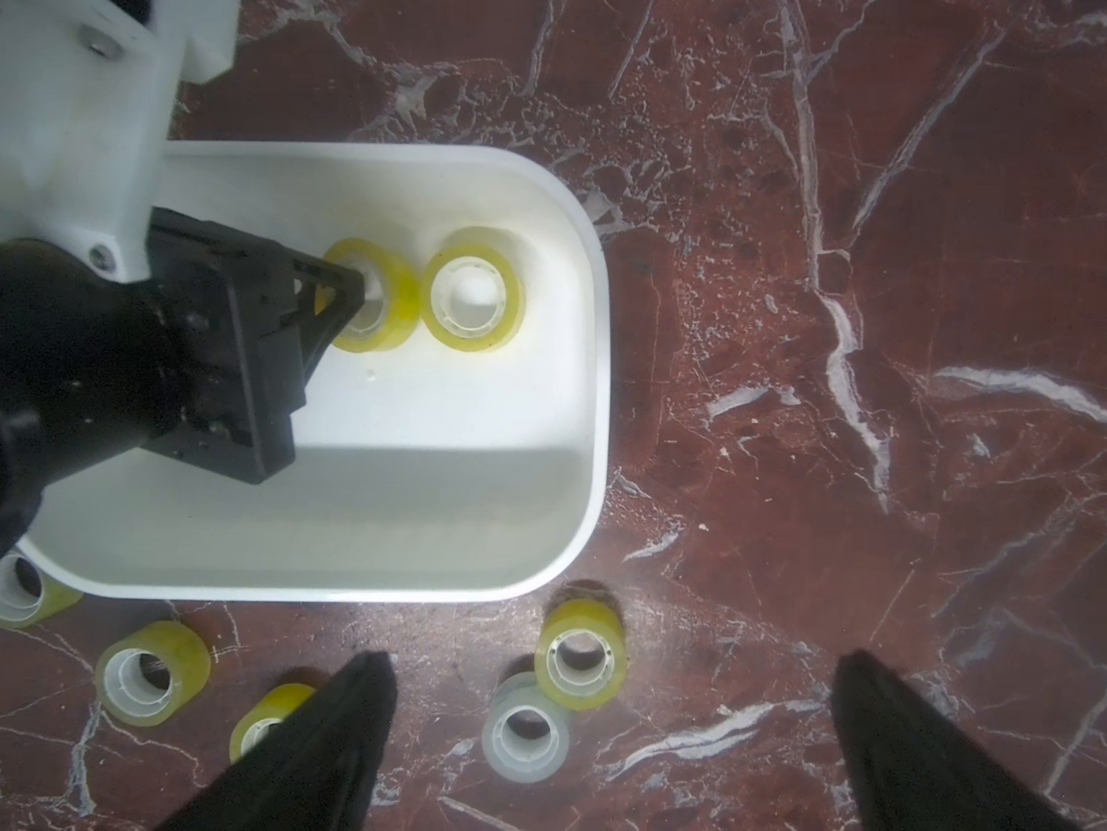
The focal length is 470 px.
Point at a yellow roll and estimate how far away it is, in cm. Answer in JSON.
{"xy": [139, 702], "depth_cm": 24.8}
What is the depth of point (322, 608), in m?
0.259
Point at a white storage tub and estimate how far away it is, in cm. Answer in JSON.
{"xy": [438, 494], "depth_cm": 24.6}
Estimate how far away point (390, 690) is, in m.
0.098
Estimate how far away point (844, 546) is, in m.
0.257
